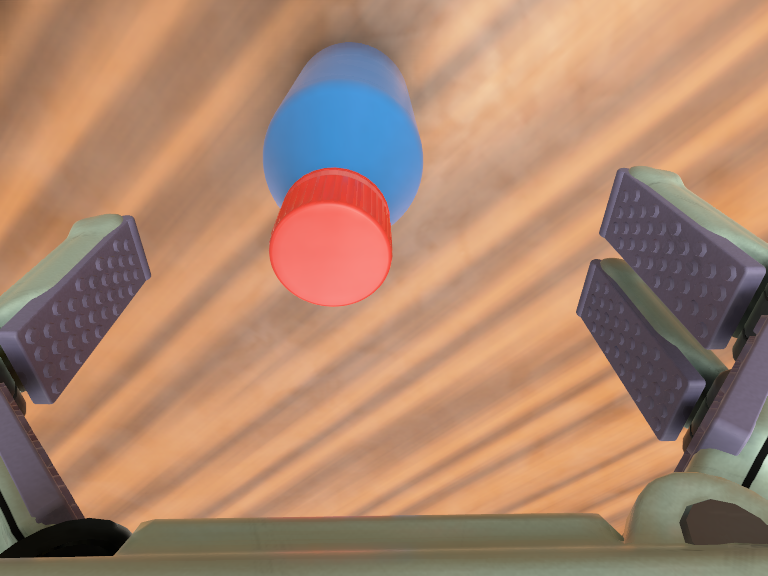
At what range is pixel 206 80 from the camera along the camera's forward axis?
25.0cm

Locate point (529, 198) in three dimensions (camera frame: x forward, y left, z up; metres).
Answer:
(0.291, -0.087, 0.054)

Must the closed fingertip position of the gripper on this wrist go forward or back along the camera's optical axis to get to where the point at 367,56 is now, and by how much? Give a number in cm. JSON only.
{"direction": "forward", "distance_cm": 8.1}

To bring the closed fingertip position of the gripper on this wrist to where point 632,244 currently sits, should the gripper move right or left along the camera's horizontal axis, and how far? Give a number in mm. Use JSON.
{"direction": "right", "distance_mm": 61}

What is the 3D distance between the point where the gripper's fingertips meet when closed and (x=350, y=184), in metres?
0.017

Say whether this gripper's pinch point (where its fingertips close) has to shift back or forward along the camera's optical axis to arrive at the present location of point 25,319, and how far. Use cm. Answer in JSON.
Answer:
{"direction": "back", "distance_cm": 4.3}

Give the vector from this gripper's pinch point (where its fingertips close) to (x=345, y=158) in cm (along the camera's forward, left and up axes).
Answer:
(1.2, 0.8, 2.7)

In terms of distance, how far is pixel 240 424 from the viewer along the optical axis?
40.0 cm

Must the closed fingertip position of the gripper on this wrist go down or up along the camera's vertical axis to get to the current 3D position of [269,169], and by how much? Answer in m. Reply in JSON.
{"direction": "up", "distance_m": 0.029}

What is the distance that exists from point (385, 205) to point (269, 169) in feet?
0.166

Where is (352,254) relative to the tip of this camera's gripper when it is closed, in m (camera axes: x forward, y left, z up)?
(-0.006, 0.005, -0.003)

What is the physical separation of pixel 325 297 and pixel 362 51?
13.9cm

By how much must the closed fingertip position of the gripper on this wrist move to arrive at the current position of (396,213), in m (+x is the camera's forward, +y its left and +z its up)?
(0.035, -0.008, 0.014)

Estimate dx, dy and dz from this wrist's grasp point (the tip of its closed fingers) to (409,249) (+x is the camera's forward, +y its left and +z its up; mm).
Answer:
(179, -20, 13)

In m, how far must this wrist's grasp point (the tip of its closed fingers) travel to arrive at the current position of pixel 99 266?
0.064

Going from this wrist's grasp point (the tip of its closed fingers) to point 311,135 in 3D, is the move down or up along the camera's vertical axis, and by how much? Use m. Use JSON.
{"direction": "up", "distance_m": 0.036}

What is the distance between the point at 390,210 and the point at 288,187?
0.033m

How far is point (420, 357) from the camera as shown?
0.362 m

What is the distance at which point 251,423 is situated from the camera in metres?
0.399

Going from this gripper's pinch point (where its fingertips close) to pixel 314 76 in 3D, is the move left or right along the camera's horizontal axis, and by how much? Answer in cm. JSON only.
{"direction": "left", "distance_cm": 2.2}
